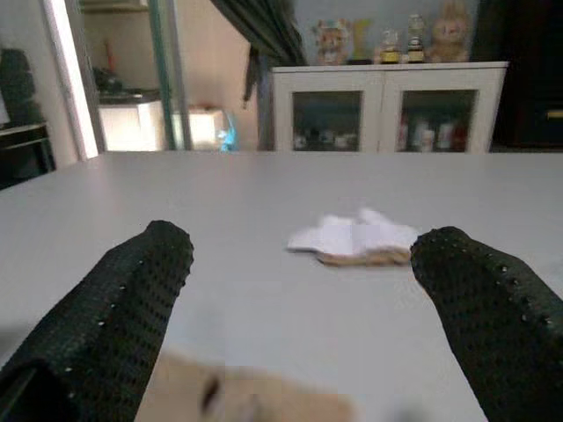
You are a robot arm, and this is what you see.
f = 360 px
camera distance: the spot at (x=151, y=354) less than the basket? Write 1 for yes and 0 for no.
I'd need a view that shows the basket, and this one doesn't.
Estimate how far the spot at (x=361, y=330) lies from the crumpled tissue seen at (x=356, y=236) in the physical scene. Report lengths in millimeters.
125 millimeters
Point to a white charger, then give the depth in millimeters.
I don't see a white charger.
